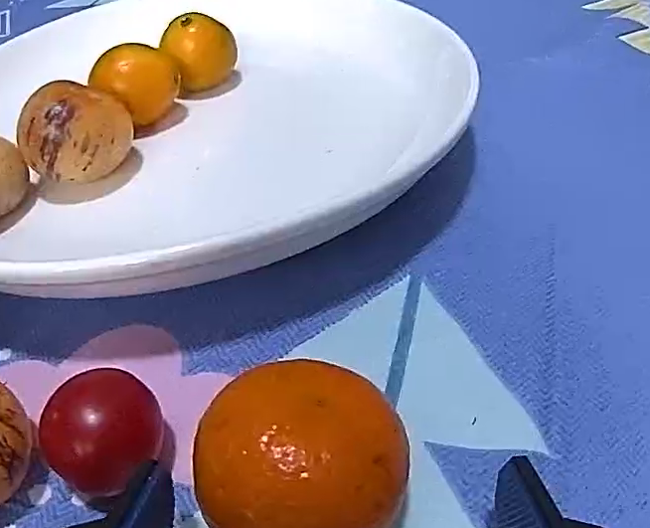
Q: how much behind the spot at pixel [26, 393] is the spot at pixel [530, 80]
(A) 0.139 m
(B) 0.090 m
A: A
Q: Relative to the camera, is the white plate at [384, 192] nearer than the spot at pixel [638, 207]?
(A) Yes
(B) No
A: A
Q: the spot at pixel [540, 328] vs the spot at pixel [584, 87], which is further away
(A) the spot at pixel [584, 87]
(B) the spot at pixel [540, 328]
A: A
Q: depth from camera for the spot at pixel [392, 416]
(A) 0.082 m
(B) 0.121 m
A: B
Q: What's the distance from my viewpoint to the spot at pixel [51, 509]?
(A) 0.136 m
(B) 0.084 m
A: A
